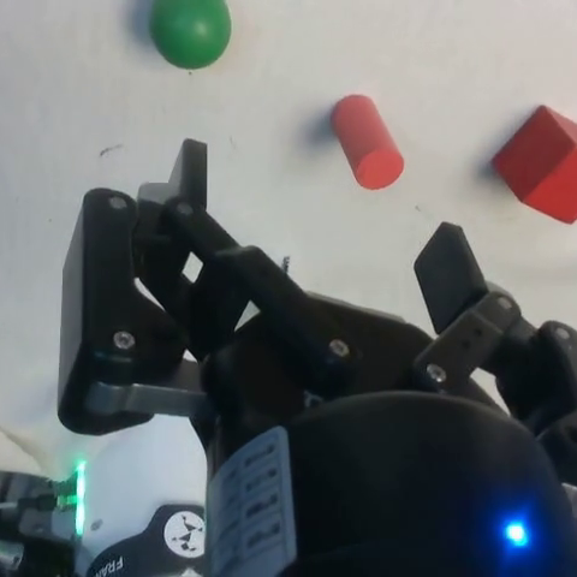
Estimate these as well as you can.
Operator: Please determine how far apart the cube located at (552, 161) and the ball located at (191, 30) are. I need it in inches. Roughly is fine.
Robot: The ball located at (191, 30) lies at a distance from the cube located at (552, 161) of about 10in.
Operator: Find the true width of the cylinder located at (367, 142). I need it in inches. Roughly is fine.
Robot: The breadth of the cylinder located at (367, 142) is about 1in.
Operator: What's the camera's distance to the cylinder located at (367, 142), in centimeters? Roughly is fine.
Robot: In this image, the depth of the cylinder located at (367, 142) is roughly 42cm.
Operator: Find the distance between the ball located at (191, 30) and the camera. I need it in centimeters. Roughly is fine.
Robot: Measured from the camera, the ball located at (191, 30) is 37cm away.
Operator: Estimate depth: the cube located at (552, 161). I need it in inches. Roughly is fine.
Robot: In camera coordinates, the cube located at (552, 161) has a depth of 18in.
